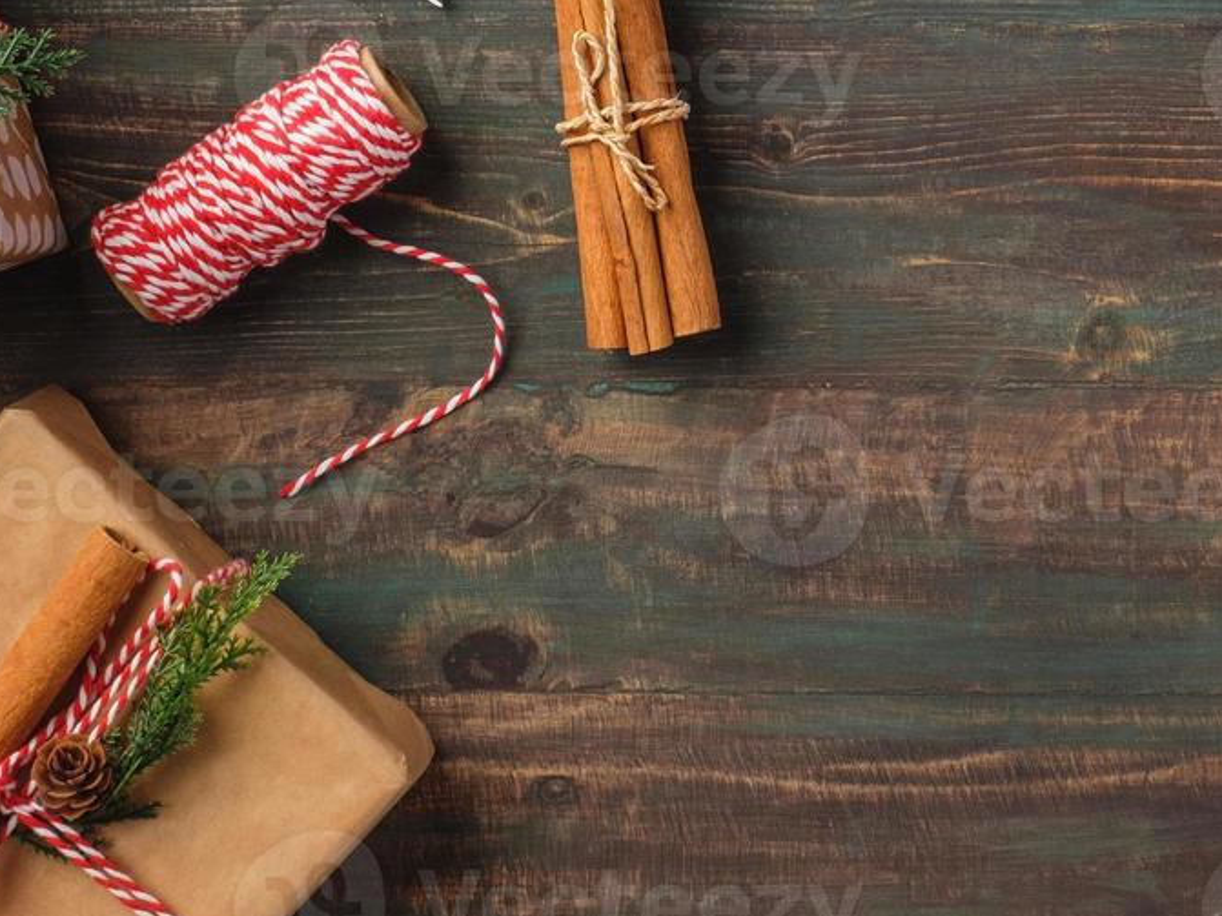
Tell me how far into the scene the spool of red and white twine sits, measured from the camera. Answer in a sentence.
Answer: The spool of red and white twine sits about 428 mm away.
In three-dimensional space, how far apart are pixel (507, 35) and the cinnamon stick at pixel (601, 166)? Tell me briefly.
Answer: Straight line: 39 mm.
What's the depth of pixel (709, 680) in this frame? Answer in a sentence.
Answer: It's roughly 453 mm from the lens.
